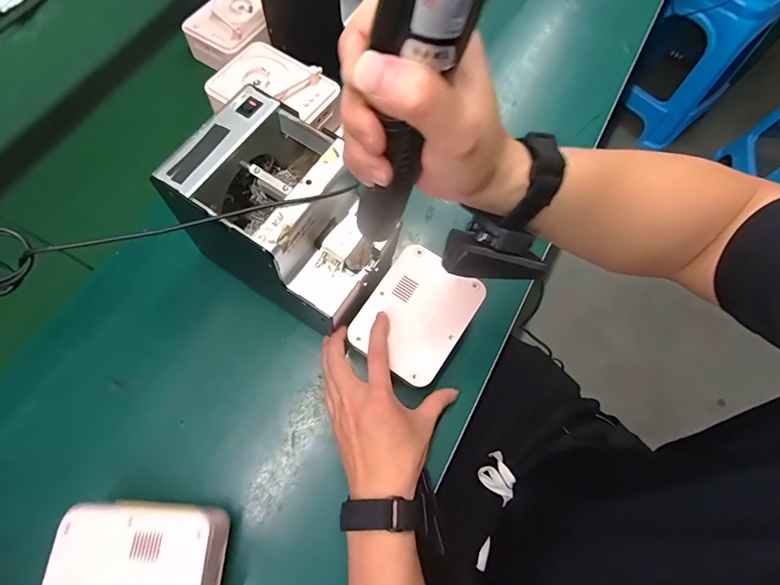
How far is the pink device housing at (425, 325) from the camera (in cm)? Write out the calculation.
Endpoints: (475, 278), (407, 383)
Physical span ≈ 12.6 cm
Apparent span = √((475 − 407)² + (383 − 278)²) = 125 px
Focal length ≈ 400 px
Distance from the camera = focal length × physical span ÷ apparent span = 400 × 12.6 ÷ 125 = 40.3 cm
